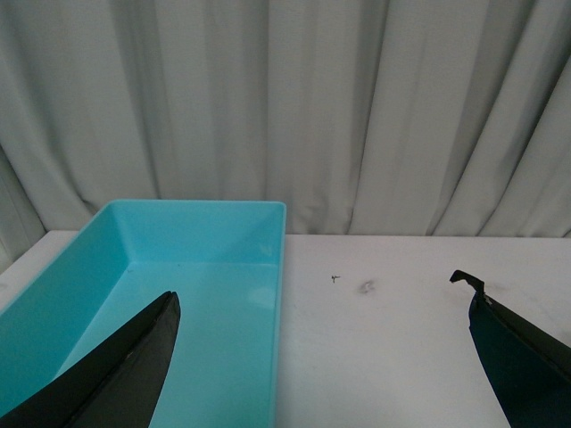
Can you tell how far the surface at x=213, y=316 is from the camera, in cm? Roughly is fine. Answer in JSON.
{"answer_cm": 43}
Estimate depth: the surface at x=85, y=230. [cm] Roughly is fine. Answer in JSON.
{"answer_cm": 42}
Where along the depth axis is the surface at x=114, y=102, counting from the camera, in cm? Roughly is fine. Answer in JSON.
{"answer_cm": 45}
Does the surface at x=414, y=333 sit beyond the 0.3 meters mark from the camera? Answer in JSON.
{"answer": true}
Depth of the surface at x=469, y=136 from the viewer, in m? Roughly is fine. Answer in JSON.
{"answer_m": 0.49}
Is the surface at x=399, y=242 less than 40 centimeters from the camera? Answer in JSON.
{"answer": false}
